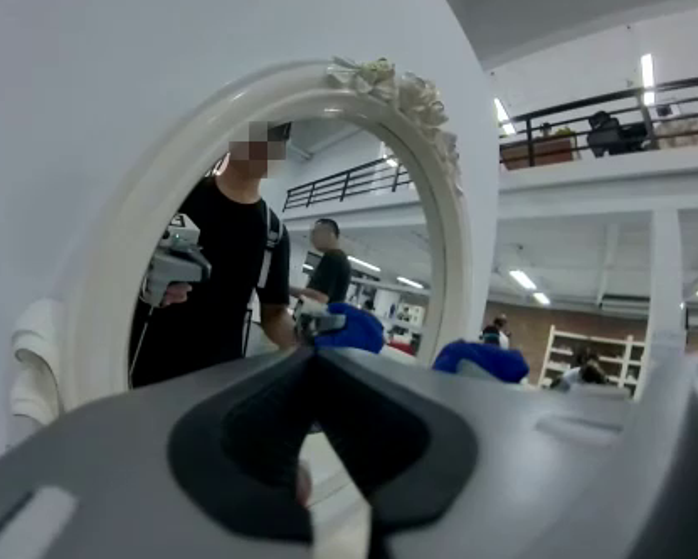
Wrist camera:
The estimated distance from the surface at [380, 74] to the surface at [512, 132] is 3415 mm.
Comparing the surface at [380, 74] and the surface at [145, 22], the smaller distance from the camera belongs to the surface at [145, 22].
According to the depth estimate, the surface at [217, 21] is 139 mm from the camera.
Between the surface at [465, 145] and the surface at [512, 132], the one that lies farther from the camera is the surface at [512, 132].
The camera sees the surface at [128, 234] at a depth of 131 mm.
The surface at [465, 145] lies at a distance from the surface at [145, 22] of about 594 mm.
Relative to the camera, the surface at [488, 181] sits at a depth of 625 mm.
